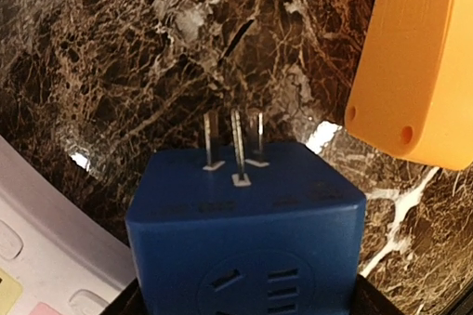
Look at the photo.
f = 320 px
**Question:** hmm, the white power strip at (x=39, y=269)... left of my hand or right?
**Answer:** left

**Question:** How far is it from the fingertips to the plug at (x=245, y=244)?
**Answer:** around 36 millimetres

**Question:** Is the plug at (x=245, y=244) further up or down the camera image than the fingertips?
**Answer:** up

